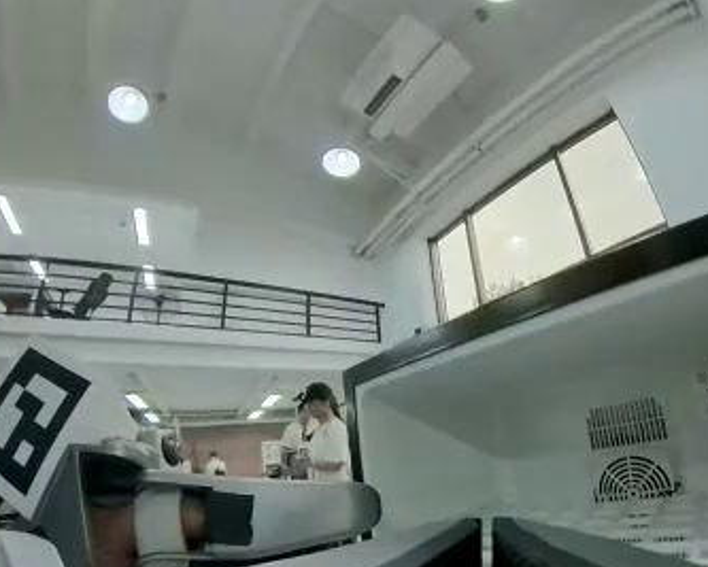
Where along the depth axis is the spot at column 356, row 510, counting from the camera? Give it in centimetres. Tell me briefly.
13 centimetres from the camera.
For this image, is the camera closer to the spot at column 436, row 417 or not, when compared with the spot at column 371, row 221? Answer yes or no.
Yes.
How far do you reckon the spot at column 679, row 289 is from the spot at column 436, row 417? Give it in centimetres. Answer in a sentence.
I'd say 27 centimetres.
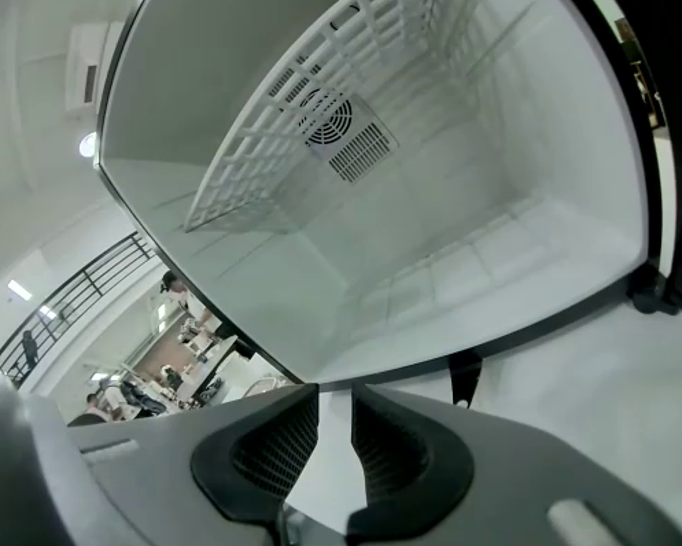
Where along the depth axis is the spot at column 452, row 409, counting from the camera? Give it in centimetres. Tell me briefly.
7 centimetres from the camera.
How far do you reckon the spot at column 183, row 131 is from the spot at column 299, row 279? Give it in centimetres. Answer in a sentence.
I'd say 29 centimetres.
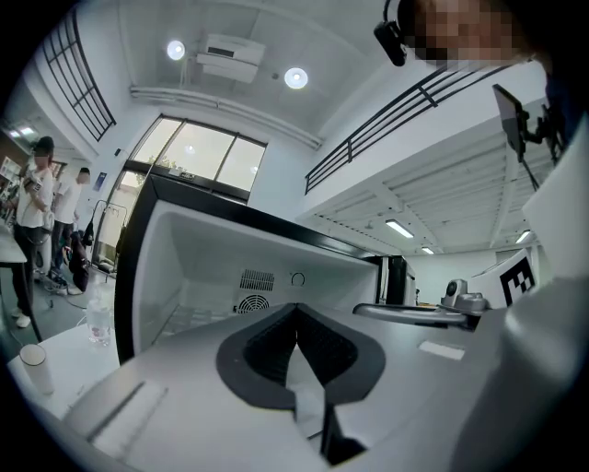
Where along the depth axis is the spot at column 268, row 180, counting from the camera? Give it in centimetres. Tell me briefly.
303 centimetres from the camera.
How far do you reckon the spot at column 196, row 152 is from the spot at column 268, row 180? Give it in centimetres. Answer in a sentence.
I'd say 194 centimetres.
